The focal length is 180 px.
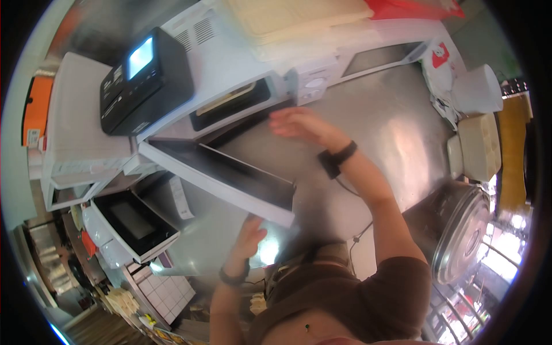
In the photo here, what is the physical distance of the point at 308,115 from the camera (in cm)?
36.3

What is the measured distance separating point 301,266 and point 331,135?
1.135ft

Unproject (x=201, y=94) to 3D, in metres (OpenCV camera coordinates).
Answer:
(-0.123, -0.125, 0.289)

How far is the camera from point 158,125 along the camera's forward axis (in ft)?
0.985

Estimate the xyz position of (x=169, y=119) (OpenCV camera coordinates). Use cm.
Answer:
(-19.2, -8.4, 29.7)

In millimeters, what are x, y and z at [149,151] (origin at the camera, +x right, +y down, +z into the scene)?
(-252, -25, 313)

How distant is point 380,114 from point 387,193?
30.9 cm

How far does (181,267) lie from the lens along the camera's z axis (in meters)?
0.624

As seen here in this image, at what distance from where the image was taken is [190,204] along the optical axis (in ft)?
2.019

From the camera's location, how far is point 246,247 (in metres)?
0.312

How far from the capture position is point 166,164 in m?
0.309

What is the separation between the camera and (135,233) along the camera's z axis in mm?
440

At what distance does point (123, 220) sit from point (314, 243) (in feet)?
2.268

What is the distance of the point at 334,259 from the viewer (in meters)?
0.419

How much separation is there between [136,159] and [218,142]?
0.907 ft

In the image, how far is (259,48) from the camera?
258mm

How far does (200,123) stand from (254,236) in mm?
379
